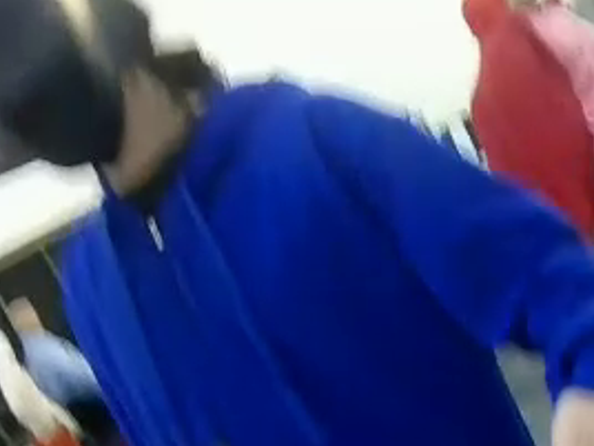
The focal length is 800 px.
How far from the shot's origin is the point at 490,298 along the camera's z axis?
2.063ft

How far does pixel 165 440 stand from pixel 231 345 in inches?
6.34

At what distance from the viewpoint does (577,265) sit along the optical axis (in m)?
0.589

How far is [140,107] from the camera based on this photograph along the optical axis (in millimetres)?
740

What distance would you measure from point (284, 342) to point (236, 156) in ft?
0.582

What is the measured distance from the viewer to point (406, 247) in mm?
681

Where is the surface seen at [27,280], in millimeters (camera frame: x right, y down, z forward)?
(-2480, 463, 7061)

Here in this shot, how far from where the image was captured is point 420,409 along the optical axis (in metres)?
0.711

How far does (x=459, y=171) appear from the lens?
0.667m

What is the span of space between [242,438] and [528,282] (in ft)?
1.038

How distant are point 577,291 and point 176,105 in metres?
0.418

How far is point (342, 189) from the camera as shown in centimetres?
70.6

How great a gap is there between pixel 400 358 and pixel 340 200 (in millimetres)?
151

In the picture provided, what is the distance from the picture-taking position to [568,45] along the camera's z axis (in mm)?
2270

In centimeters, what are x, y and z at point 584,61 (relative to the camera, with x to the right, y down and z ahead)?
(83.4, -50.1, 224.8)

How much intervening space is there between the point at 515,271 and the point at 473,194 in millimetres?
78

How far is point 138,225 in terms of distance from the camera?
0.778 meters

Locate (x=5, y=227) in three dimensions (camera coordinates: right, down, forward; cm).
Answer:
(-254.5, -1.9, 667.8)
